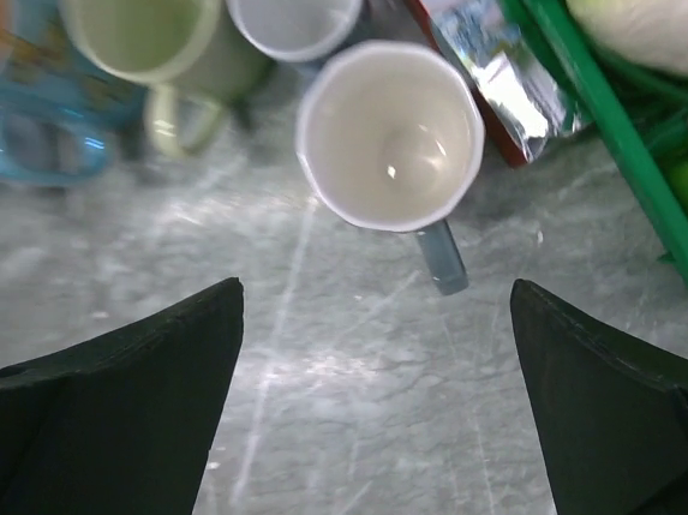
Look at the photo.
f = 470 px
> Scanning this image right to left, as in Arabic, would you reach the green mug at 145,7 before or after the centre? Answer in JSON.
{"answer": "after"}
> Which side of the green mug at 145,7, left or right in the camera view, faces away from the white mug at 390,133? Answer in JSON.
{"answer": "left"}
